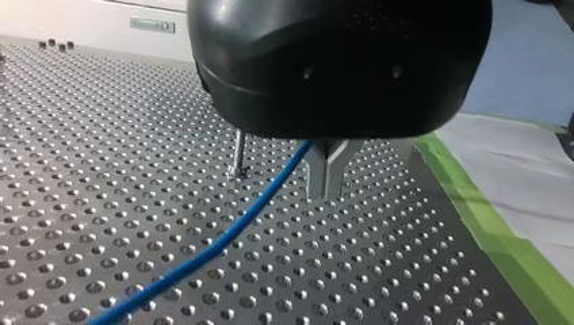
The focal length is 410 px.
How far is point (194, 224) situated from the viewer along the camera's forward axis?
28.2 cm

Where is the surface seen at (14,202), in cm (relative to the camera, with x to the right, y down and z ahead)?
(-18.3, 1.8, 27.1)

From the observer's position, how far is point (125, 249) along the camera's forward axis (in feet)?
0.808

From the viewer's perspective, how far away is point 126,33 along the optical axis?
3.661 feet

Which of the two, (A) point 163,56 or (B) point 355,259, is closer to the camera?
(B) point 355,259

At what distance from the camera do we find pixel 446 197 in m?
0.387

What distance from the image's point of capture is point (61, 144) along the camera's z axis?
35.6 cm

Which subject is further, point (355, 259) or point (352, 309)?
point (355, 259)

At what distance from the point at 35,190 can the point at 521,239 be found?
0.371m

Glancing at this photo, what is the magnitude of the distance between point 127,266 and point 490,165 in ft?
1.414

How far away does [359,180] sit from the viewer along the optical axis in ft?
1.271

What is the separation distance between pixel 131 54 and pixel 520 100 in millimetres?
768

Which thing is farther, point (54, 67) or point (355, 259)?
point (54, 67)

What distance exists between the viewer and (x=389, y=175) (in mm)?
411

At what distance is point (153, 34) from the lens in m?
1.120

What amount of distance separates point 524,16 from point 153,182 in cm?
108.9

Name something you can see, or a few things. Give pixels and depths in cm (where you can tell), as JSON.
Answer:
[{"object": "post", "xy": [238, 153], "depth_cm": 35.4}, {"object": "blue cable", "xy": [224, 237]}]

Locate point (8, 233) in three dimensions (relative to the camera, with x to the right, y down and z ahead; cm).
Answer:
(-16.7, 3.4, 24.3)
